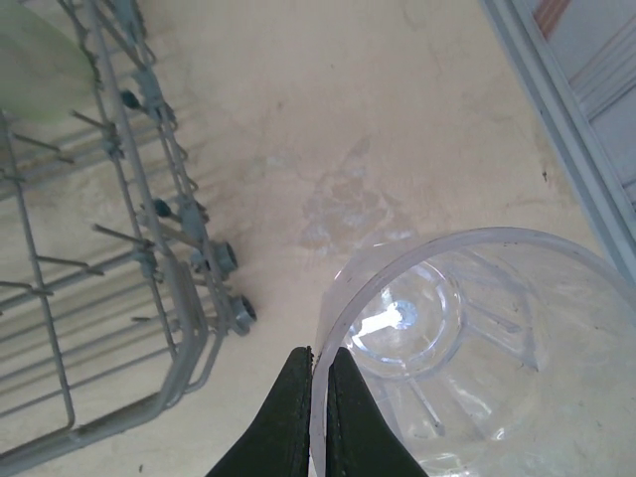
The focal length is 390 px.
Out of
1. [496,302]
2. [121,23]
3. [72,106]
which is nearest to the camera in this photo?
[496,302]

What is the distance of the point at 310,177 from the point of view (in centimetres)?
35.5

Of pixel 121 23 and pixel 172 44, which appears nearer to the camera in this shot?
pixel 121 23

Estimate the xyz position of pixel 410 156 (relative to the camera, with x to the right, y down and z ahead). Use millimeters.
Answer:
(86, -72, 354)

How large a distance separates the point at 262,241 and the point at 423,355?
20.4 centimetres

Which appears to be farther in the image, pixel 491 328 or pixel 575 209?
pixel 575 209

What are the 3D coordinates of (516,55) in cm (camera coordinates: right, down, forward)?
(19.2, -17.4, 37.2)

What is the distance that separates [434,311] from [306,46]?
12.22 inches

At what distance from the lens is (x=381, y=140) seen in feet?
1.174

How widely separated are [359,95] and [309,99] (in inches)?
1.85

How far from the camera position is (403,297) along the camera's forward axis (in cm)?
16.8

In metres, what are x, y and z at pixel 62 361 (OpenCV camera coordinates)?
(-0.220, 0.108, 0.336)

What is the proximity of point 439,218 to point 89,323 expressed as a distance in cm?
31.9

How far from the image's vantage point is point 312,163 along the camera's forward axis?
1.172 ft

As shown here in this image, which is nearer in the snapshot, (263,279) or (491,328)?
(491,328)

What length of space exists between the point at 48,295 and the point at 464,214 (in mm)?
375

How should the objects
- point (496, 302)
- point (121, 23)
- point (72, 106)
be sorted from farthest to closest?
1. point (72, 106)
2. point (121, 23)
3. point (496, 302)

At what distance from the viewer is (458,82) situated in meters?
0.365

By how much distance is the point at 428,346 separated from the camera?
0.171 metres

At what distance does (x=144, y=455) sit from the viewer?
12.46 inches

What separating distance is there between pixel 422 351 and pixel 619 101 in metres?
0.340

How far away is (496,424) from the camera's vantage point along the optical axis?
154 millimetres

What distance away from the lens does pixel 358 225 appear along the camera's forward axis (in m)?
0.344
